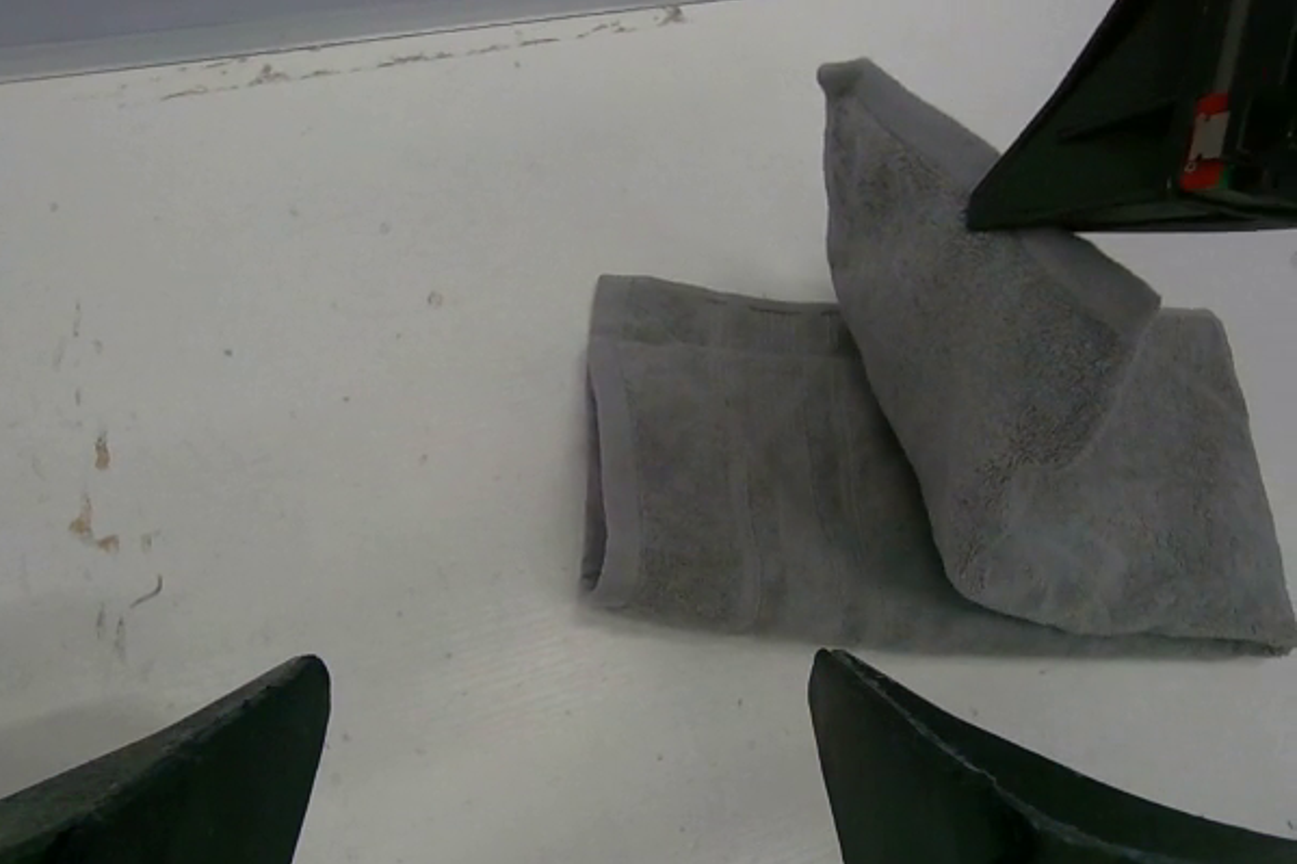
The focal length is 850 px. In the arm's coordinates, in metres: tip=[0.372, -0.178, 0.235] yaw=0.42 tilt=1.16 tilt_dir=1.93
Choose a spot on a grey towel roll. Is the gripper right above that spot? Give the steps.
Grey towel roll: pixel (1068, 421)
Going straight down, the gripper lands at: (511, 744)
Gap right in the image ≈ 0.177 m
Gap up in the image ≈ 0.099 m
Image right, in the arm's axes = (cos(yaw), sin(yaw)) = (cos(0.42), sin(0.42)) = (0.913, 0.408)
Image up, in the arm's axes = (-sin(yaw), cos(yaw)) = (-0.408, 0.913)
Move = gap right · image right + gap up · image up = 0.177 · (0.913, 0.408) + 0.099 · (-0.408, 0.913) = (0.121, 0.163) m
Target = tip + move = (0.372, -0.178) + (0.121, 0.163) = (0.493, -0.015) m
Distance to move = √(0.121² + 0.163²) = 0.203 m
Lined up (within 0.02 m)? 0.203 ≥ 0.02, so no
